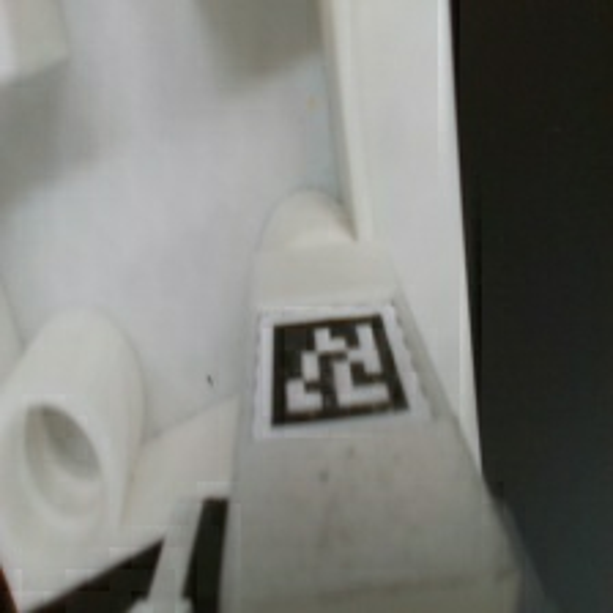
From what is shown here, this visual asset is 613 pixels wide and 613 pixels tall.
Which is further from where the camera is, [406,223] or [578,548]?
[578,548]

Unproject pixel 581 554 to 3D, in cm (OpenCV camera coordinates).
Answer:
(10.3, 5.4, 16.4)

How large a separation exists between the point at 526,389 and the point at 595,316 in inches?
1.01

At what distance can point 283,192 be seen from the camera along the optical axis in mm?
126

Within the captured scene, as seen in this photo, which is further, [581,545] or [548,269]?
[581,545]

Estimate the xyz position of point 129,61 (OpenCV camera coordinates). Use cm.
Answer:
(-4.8, -3.6, 11.6)

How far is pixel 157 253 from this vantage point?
0.13m

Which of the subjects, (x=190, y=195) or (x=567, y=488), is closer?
(x=190, y=195)

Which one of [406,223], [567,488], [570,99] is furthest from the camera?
[567,488]

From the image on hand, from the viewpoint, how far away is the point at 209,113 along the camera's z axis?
0.12m

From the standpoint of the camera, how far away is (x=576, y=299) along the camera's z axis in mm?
141

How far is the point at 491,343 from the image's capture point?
141 millimetres

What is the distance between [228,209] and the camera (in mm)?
126

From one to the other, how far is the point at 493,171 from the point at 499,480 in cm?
6.3

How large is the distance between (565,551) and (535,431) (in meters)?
0.04

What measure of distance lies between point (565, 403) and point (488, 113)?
0.07m

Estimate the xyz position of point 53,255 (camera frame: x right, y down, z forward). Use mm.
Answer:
(-74, -7, 124)

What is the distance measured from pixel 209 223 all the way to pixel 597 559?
0.16 metres

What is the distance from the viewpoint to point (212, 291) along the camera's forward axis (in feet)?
0.43

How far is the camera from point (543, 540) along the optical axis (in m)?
0.16

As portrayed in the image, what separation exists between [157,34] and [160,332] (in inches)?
1.91

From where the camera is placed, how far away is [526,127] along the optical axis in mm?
128

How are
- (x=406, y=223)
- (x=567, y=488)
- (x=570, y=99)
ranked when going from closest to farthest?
(x=406, y=223), (x=570, y=99), (x=567, y=488)
